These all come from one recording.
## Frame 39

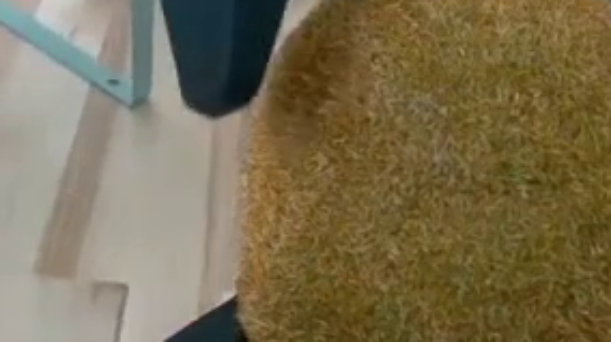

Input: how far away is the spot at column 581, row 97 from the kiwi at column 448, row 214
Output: 2.0cm
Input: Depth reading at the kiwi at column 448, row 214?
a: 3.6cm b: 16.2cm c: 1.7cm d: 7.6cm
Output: d
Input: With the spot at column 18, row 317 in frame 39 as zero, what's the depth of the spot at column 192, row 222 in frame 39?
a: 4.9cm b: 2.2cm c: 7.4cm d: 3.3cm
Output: a
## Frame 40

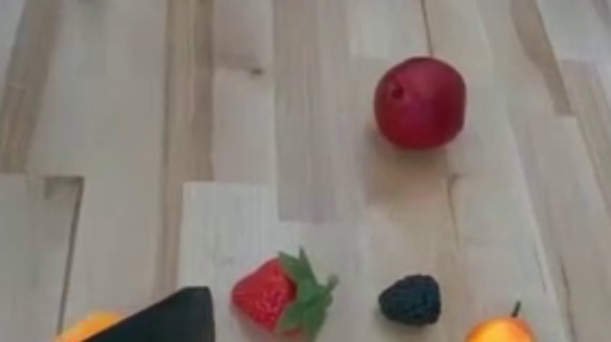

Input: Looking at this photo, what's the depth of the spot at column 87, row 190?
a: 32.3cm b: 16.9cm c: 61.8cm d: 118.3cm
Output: a
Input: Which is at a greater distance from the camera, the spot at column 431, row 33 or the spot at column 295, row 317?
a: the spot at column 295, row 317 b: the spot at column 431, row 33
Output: b
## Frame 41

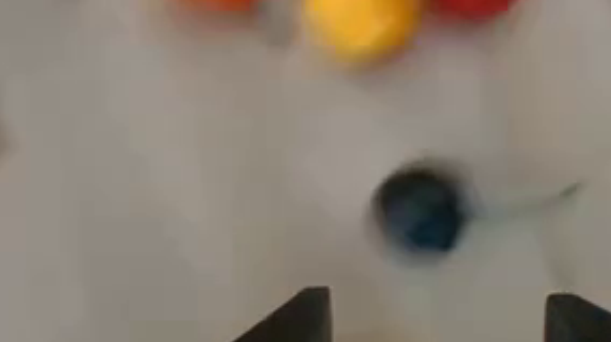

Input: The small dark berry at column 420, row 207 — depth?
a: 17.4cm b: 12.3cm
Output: a
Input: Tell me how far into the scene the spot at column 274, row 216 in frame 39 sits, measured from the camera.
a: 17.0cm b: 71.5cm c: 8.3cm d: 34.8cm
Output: c
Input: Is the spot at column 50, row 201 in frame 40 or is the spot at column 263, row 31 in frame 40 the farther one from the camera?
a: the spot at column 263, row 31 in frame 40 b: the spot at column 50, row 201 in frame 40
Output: a
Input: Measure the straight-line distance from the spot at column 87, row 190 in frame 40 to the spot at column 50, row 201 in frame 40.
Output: 1.6cm
